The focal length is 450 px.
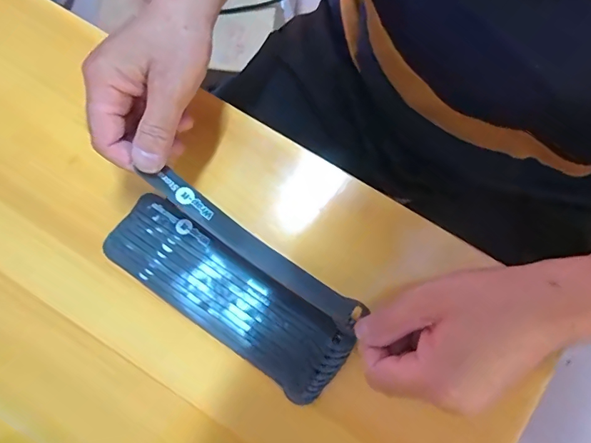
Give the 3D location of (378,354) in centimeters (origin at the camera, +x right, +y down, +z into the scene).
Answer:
(5.5, 8.7, 29.7)

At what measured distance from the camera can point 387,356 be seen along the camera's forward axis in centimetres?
29.4

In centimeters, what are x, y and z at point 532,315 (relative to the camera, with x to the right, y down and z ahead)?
(13.0, 5.2, 24.9)

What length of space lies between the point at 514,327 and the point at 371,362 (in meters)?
0.091

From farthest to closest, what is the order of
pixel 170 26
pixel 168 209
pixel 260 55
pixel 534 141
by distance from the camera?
1. pixel 260 55
2. pixel 168 209
3. pixel 534 141
4. pixel 170 26

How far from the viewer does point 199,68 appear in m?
0.298

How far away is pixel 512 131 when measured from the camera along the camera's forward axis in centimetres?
32.4

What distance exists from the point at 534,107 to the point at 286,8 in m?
0.533

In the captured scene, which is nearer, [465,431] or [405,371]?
[405,371]

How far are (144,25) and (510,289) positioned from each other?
27.3 cm

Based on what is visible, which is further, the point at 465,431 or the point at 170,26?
the point at 465,431

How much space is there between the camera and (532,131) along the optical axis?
1.034 ft

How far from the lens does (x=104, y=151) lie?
30.6cm

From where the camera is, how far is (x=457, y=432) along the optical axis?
0.339 m

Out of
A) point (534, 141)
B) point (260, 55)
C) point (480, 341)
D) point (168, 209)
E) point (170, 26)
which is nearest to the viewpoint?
point (480, 341)

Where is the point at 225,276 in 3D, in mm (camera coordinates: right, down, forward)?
(-55, 43, 354)

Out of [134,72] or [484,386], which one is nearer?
[484,386]

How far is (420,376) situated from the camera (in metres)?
0.261

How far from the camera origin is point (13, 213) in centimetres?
41.2

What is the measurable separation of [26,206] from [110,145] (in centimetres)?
17.7

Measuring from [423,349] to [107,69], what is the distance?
25.8cm

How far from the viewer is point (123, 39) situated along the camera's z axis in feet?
0.935
